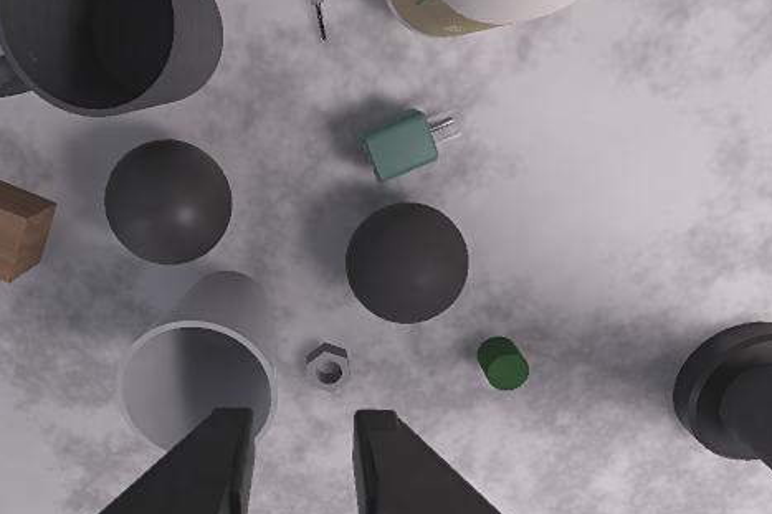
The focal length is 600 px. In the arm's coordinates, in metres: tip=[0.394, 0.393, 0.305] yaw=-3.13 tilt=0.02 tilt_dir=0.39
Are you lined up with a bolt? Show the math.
Bolt: pixel (319, 15)
Where the gripper would land: (314, 200)
Offset right in the picture ≈ 0.001 m
Offset up in the picture ≈ 0.099 m
Picture right, in the arm's axes = (cos(yaw), sin(yaw)) = (cos(-3.13), sin(-3.13)) = (-1.000, -0.012)
Picture up, in the arm's axes = (-sin(yaw), cos(yaw)) = (0.012, -1.000)
Move = offset right * picture right + offset up * picture up = 0.001 * (-1.000, -0.012) + 0.099 * (0.012, -1.000) = (0.000, -0.099) m
Goal = tip + move = (0.394, 0.393) + (0.000, -0.099) = (0.394, 0.294) m
Distance to move = sqrt(0.000^2 + (-0.099)^2) = 0.099 m
Lined up (within 0.02 m)? 0.099 >= 0.02, so no
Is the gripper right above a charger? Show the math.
Charger: pixel (404, 142)
Where the gripper would land: (314, 200)
Offset right in the picture ≈ 0.045 m
Offset up in the picture ≈ 0.037 m
Picture right, in the arm's axes = (cos(yaw), sin(yaw)) = (cos(-3.13), sin(-3.13)) = (-1.000, -0.012)
Picture up, in the arm's axes = (-sin(yaw), cos(yaw)) = (0.012, -1.000)
Move = offset right * picture right + offset up * picture up = 0.045 * (-1.000, -0.012) + 0.037 * (0.012, -1.000) = (-0.045, -0.038) m
Goal = tip + move = (0.394, 0.393) + (-0.045, -0.038) = (0.349, 0.355) m
Distance to move = sqrt((-0.045)^2 + (-0.038)^2) = 0.059 m
Lined up (within 0.02 m)? 0.059 >= 0.02, so no
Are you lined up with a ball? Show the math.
Ball: pixel (407, 263)
Where the gripper would land: (314, 200)
Offset right in the picture ≈ 0.047 m
Offset up in the picture ≈ -0.018 m
Picture right, in the arm's axes = (cos(yaw), sin(yaw)) = (cos(-3.13), sin(-3.13)) = (-1.000, -0.012)
Picture up, in the arm's axes = (-sin(yaw), cos(yaw)) = (0.012, -1.000)
Move = offset right * picture right + offset up * picture up = 0.047 * (-1.000, -0.012) + (-0.018) * (0.012, -1.000) = (-0.047, 0.017) m
Goal = tip + move = (0.394, 0.393) + (-0.047, 0.017) = (0.347, 0.410) m
Distance to move = sqrt((-0.047)^2 + 0.017^2) = 0.050 m
Lined up (within 0.02 m)? 0.050 >= 0.02, so no
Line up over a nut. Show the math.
Nut: pixel (328, 379)
Where the gripper would land: (314, 200)
Offset right in the picture ≈ 0.011 m
Offset up in the picture ≈ -0.114 m
Picture right, in the arm's axes = (cos(yaw), sin(yaw)) = (cos(-3.13), sin(-3.13)) = (-1.000, -0.012)
Picture up, in the arm's axes = (-sin(yaw), cos(yaw)) = (0.012, -1.000)
Move = offset right * picture right + offset up * picture up = 0.011 * (-1.000, -0.012) + (-0.114) * (0.012, -1.000) = (-0.012, 0.114) m
Goal = tip + move = (0.394, 0.393) + (-0.012, 0.114) = (0.382, 0.507) m
Distance to move = sqrt((-0.012)^2 + 0.114^2) = 0.115 m
Lined up before moving (within 0.02 m)? 0.115 >= 0.02, so no
